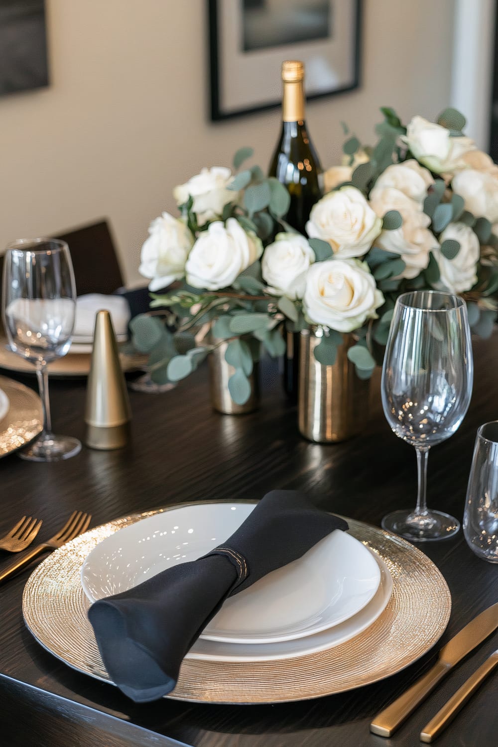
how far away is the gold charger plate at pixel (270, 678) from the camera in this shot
0.937m or so.
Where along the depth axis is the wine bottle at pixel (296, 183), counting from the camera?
Somewhere near 1.436m.
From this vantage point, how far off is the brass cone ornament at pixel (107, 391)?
The brass cone ornament at pixel (107, 391) sits about 1.317m away.
